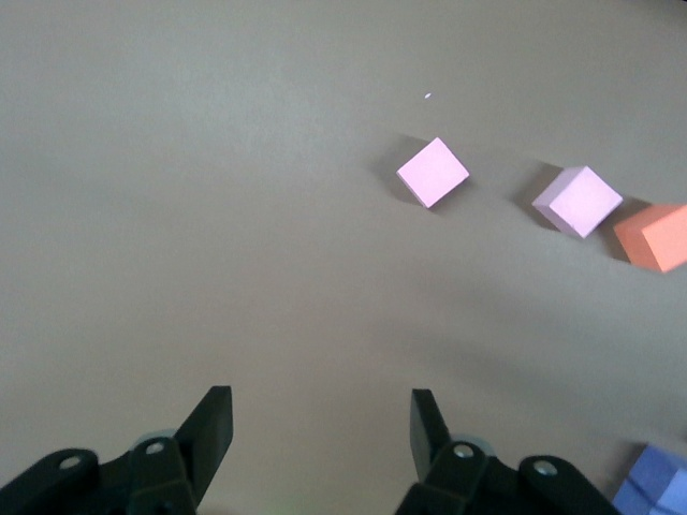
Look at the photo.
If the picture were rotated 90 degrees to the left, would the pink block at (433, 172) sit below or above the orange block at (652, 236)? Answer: below
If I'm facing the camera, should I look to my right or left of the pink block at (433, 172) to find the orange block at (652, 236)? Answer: left
